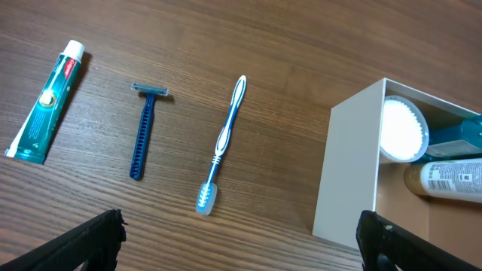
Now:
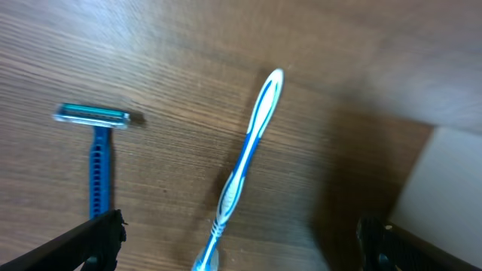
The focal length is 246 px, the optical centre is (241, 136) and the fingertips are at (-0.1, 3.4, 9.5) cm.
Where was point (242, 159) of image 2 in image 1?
[228, 119]
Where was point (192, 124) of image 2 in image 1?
[200, 102]
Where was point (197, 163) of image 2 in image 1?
[202, 125]
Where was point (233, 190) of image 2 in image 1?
[224, 137]
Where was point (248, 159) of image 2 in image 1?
[231, 119]
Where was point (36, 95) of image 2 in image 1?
[117, 84]
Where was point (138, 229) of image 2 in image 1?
[162, 169]
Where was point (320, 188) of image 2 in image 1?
[276, 143]
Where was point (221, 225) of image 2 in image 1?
[218, 156]
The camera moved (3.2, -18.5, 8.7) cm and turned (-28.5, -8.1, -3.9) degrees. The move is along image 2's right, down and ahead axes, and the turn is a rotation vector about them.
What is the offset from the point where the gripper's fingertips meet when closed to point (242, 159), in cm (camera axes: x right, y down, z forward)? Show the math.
Match in image 1: (228, 119)
Lens distortion: small
Corrected for the turn = (228, 119) rotated by (28.5, 8.1, 3.9) degrees = (271, -21)
Disparity in y = -21 - 159 = -180 px
Pixels from centre = -21 - 136 = -157 px
Depth = (focal length * move down - pixels from centre * move ahead) / disparity = (246 * (-18.5) - (-157) * 8.7) / (-180) = (-4551 - (-1365.9)) / (-180) = -3185.1 / (-180) = 17.7 cm
Right of the camera = (x - centre x) * depth / focal length = (242 - 241) * 17.7 / 246 = 0.1 cm
Down from the camera = (y - centre y) * depth / focal length = (159 - 136) * 17.7 / 246 = 1.7 cm
Offset = (right, down, depth) - fingertips = (0.1, 1.7, 17.7) - (-0.1, 3.4, 9.5) = (0.2, -1.7, 8.2) cm
If I closed now, would that point be between the fingertips? no
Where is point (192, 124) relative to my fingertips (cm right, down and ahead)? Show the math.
Match in image 1: (200, 102)
Lens distortion: small
Corrected for the turn = (200, 102) rotated by (28.5, 8.1, 3.9) degrees = (238, -46)
Disparity in y = -46 - 124 = -170 px
Pixels from centre = -46 - 136 = -182 px
Depth = (focal length * move down - pixels from centre * move ahead) / disparity = (246 * (-18.5) - (-182) * 8.7) / (-170) = (-4551 - (-1583.4)) / (-170) = -2967.6 / (-170) = 17.5 cm
Right of the camera = (x - centre x) * depth / focal length = (192 - 241) * 17.5 / 246 = -3.5 cm
Down from the camera = (y - centre y) * depth / focal length = (124 - 136) * 17.5 / 246 = -0.9 cm
Offset = (right, down, depth) - fingertips = (-3.5, -0.9, 17.5) - (-0.1, 3.4, 9.5) = (-3.4, -4.3, 8.0) cm
If I closed now, would that point be between the fingertips? no
